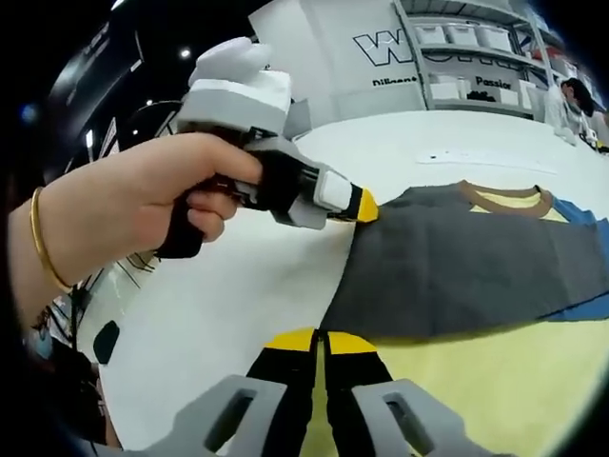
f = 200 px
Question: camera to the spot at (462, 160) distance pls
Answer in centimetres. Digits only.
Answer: 26.8

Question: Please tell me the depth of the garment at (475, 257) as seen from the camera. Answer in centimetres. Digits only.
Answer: 11.8

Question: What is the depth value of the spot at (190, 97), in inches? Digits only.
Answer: 3.0

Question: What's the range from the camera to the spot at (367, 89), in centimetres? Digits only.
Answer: 177.7

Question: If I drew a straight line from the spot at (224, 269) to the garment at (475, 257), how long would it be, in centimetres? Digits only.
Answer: 26.2

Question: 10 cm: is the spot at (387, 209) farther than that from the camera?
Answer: yes

